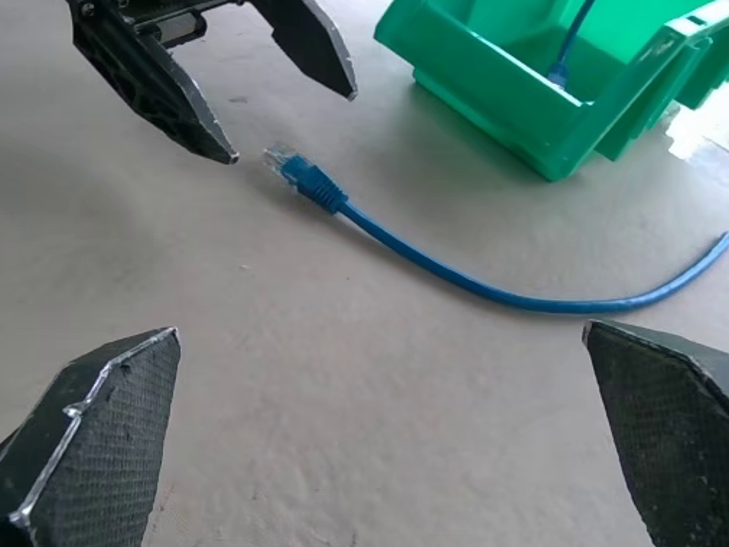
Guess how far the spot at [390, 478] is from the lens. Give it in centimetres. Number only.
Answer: 16.9
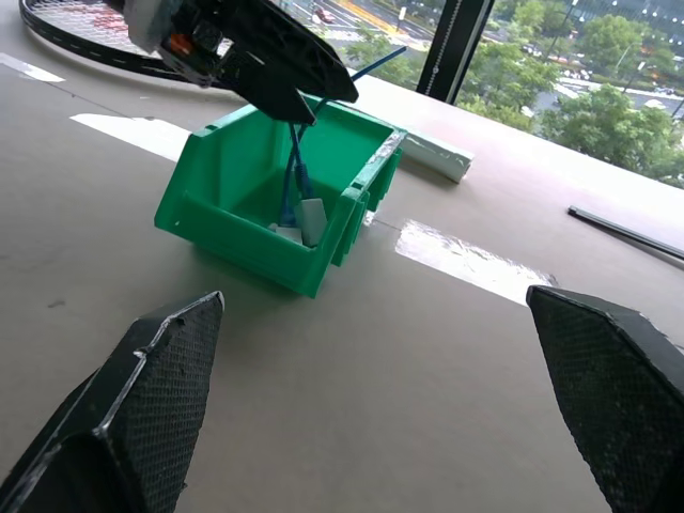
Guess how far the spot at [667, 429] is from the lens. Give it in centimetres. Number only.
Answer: 6.2
